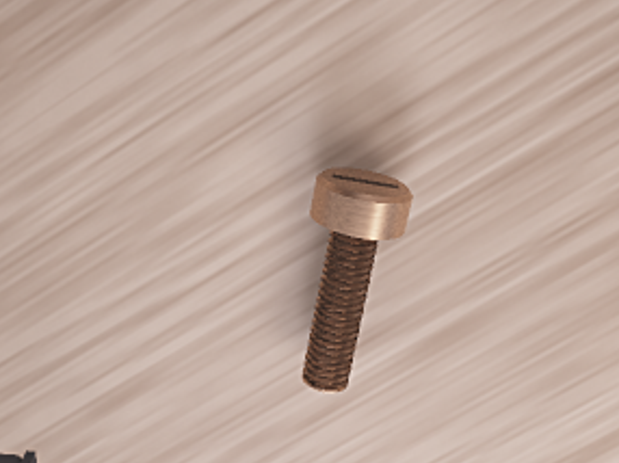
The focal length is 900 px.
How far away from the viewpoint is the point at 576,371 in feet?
1.036

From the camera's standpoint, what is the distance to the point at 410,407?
0.321 meters

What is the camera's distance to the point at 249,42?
27.7 centimetres

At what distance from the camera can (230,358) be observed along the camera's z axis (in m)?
0.314

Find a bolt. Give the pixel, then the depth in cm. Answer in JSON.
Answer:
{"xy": [347, 271], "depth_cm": 28.0}

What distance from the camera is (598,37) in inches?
10.89
